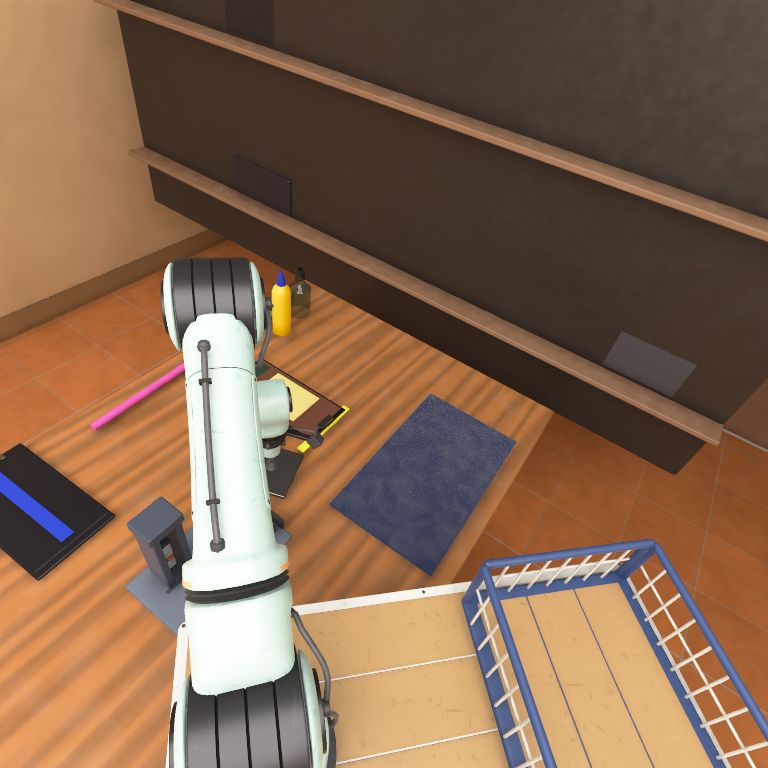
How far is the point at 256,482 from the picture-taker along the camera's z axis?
1.529 feet

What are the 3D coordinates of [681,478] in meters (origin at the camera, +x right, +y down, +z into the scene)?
(1.358, 0.431, 2.260)

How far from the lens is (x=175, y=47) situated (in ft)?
5.68

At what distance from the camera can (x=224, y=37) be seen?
1545mm

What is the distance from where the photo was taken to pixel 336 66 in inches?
56.33

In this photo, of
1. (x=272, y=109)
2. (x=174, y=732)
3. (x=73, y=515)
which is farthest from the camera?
(x=272, y=109)

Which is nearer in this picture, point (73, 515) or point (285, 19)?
point (73, 515)

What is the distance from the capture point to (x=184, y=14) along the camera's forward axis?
163.4 centimetres

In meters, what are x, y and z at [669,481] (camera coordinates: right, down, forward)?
(1.290, 0.441, 2.238)

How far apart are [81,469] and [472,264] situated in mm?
1170

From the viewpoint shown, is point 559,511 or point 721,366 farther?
point 559,511

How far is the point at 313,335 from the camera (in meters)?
1.46

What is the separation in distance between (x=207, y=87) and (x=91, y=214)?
3.335 ft

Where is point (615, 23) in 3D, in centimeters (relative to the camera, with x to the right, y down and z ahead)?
(48.2, -75.0, 103.0)

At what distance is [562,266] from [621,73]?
45.9 cm

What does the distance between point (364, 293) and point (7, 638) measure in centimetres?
139.9

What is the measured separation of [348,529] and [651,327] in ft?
3.14

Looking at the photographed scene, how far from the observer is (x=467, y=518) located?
3.545 ft

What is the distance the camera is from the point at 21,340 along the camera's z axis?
2322 mm

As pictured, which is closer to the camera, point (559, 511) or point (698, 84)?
point (698, 84)

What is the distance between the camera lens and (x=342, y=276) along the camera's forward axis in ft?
6.15

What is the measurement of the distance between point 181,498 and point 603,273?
117.5 centimetres

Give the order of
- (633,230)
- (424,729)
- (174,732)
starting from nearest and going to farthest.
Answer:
(174,732) < (424,729) < (633,230)
